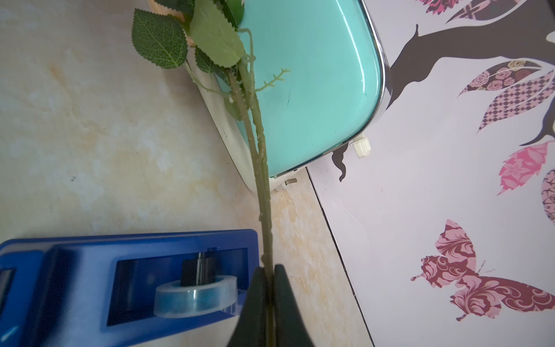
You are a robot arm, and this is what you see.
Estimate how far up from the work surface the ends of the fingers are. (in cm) About 13.1 cm
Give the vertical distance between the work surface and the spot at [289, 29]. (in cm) About 14.3 cm
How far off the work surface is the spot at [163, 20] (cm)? About 10.0 cm
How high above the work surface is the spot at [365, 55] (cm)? About 18.8 cm
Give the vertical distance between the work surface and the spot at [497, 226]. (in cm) About 25.4 cm
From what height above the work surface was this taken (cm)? About 20.4 cm
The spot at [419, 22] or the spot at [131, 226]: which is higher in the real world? The spot at [419, 22]
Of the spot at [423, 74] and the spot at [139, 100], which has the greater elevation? The spot at [423, 74]
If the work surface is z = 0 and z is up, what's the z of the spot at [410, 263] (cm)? About 11.3 cm
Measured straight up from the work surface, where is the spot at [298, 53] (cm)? About 14.2 cm
